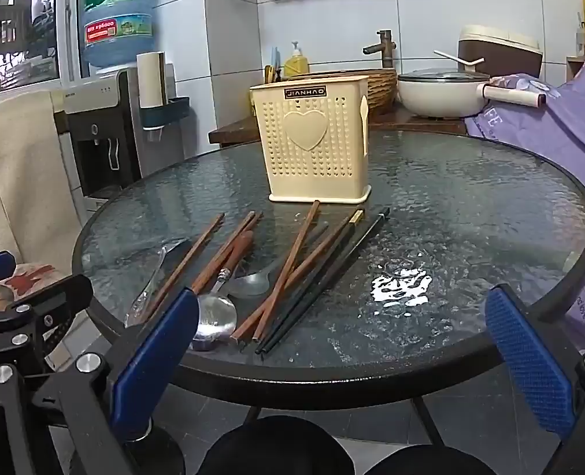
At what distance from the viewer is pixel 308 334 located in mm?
252

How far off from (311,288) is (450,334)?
0.121 metres

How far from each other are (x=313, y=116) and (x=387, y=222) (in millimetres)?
154

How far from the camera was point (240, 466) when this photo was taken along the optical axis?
0.996 ft

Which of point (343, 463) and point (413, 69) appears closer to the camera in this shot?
point (343, 463)

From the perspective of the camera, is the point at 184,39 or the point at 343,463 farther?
the point at 184,39

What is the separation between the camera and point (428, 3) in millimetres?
1067

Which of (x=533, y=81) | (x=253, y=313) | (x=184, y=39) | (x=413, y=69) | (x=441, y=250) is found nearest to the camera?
(x=253, y=313)

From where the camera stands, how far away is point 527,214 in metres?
0.353

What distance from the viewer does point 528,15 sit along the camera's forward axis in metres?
0.937

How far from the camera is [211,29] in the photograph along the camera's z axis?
1046 millimetres

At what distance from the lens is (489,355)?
7.91 inches

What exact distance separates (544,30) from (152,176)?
1.437 metres

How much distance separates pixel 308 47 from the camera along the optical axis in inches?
51.63

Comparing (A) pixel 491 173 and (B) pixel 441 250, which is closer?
(B) pixel 441 250

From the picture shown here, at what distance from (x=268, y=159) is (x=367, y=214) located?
151 millimetres

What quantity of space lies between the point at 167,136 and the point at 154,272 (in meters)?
0.940

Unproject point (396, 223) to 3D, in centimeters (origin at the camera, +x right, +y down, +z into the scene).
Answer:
(11.6, -1.4, 38.7)

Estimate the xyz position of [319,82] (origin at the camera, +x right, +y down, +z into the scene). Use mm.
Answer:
(29, -180, 385)

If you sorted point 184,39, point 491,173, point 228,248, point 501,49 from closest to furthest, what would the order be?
1. point 228,248
2. point 491,173
3. point 501,49
4. point 184,39

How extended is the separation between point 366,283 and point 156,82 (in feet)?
3.102

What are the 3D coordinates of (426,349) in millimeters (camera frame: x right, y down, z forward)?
(87, 77, 218)

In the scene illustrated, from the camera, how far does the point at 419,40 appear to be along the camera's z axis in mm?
1151
